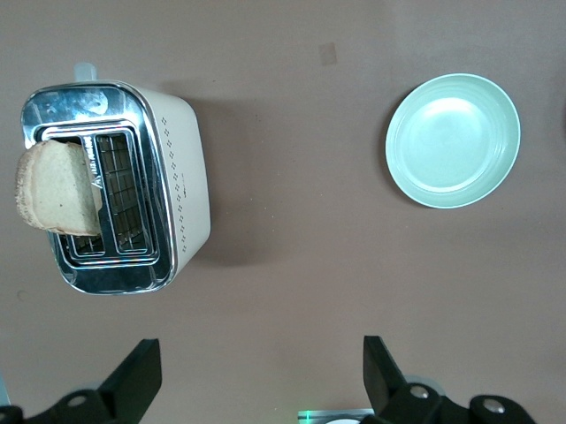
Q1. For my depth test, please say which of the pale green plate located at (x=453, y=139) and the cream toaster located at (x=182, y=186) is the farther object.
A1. The pale green plate

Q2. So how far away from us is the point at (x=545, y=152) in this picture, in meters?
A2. 0.531 meters

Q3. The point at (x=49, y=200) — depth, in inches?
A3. 14.0 inches

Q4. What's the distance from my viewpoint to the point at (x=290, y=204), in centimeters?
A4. 57.0 centimeters

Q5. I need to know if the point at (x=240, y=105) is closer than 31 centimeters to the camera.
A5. No

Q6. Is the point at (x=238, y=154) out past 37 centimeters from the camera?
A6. Yes

